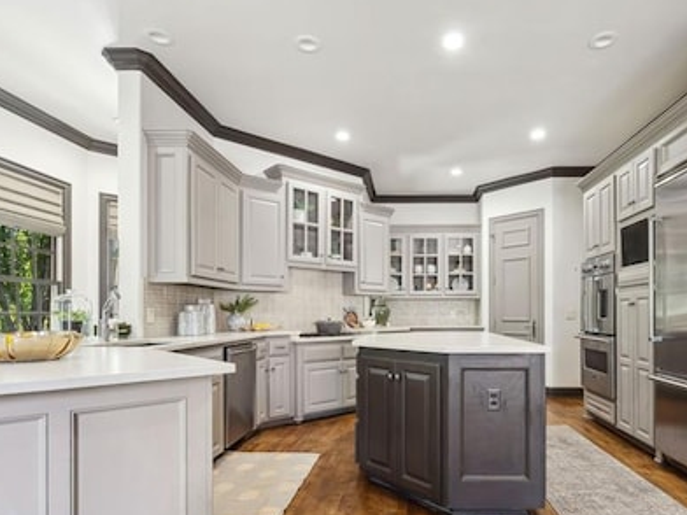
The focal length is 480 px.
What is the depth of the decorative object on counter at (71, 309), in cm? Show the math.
Edge pixels: (70, 289), (70, 331)
True span: about 23.8 cm
Span in pixels = 331 - 289 = 42 px
Depth = focal length * true span / span in pixels = 480 * 23.8 / 42 = 272.0 cm
